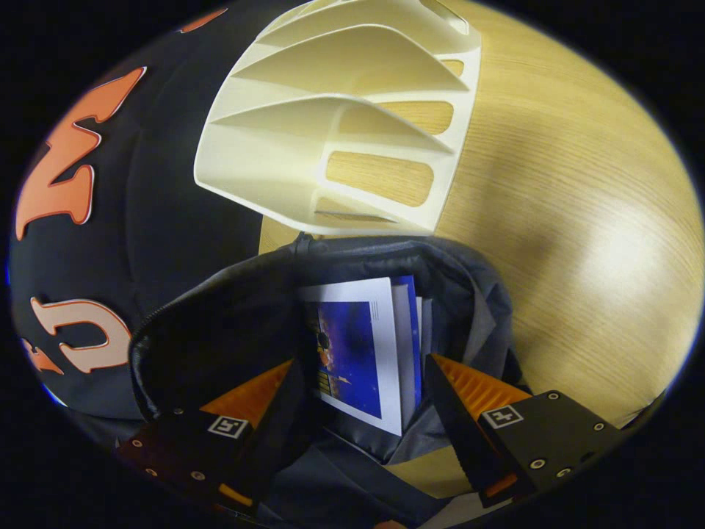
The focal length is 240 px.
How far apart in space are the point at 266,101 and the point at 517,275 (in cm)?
35.8

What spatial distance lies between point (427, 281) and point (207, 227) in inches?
18.95

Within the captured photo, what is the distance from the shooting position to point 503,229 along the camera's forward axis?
15.9 centimetres

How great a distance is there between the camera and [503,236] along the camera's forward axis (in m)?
0.160

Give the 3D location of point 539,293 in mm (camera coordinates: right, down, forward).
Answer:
(144, 24, 140)

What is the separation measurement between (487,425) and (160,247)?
0.575 m

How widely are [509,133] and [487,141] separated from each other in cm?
2.4

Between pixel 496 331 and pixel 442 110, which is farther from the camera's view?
pixel 442 110

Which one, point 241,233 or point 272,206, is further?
point 241,233

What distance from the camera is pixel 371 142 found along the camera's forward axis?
248 mm

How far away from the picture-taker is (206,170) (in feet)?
0.759

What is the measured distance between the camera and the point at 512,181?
14.6cm

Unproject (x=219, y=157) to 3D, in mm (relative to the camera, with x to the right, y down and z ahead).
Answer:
(-166, -153, 235)

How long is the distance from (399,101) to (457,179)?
0.140 meters

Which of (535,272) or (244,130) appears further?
(244,130)

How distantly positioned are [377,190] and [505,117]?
6.63 inches

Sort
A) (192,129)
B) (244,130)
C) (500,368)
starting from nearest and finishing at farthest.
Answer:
(500,368) → (244,130) → (192,129)

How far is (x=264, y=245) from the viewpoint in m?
0.553

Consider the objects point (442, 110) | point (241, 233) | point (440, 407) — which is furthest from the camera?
point (241, 233)

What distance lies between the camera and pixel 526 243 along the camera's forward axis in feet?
0.477

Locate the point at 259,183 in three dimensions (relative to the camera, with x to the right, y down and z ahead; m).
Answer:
(-0.119, -0.118, 0.271)

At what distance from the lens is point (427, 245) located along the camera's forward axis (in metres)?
0.181

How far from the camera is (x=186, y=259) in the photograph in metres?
0.442
